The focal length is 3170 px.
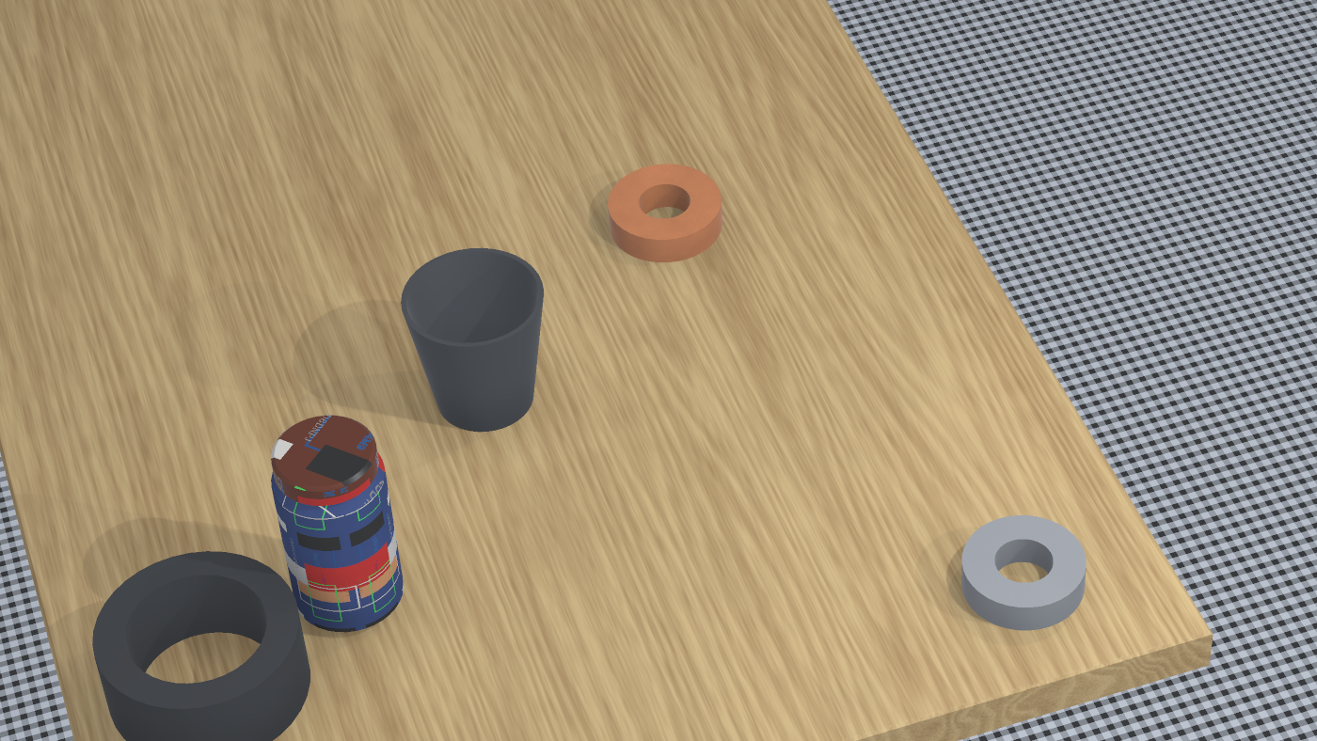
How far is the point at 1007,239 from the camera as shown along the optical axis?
3248 mm

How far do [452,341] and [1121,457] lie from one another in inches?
50.69

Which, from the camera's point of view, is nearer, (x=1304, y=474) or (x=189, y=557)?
(x=189, y=557)

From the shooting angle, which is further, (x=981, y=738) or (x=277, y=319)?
(x=981, y=738)

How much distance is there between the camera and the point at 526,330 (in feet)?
5.893

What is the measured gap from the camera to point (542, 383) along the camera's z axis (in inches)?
73.85

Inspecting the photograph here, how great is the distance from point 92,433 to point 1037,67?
1779 millimetres

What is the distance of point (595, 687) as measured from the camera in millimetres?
1708

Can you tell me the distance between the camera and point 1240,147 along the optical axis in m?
3.330

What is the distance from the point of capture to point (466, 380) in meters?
1.810

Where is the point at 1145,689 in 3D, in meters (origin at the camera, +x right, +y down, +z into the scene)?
(0.434, 0.284, 2.820)

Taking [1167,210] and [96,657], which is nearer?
[96,657]

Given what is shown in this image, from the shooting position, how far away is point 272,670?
166.6 centimetres

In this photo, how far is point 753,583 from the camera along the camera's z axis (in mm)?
1756

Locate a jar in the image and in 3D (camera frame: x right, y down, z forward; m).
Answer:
(336, 523), at (-0.171, 0.081, 1.676)

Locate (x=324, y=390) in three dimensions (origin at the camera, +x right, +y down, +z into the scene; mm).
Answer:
(-199, 12, 1881)

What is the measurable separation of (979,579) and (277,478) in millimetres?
384

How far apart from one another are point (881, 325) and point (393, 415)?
0.296m

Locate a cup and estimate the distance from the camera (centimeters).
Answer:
[473,314], 186.5 centimeters
